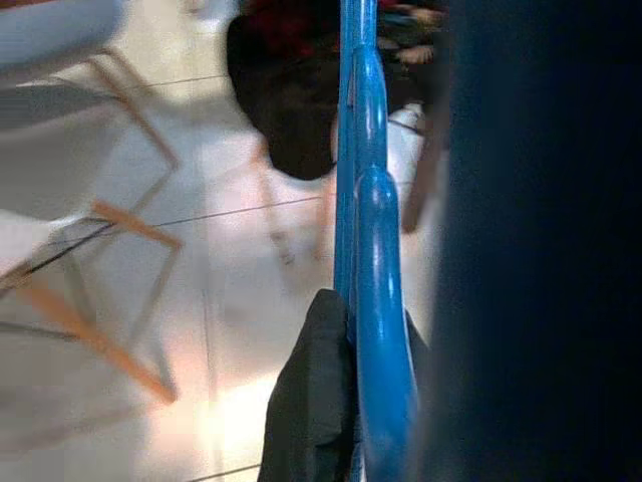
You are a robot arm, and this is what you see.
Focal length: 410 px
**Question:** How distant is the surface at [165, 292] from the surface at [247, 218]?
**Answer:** roughly 26.5 cm

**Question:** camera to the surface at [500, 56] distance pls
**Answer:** Looks like 6.7 cm.

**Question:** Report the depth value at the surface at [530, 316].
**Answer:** It's about 5.7 cm away.

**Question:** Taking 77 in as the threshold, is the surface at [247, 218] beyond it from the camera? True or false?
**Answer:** False

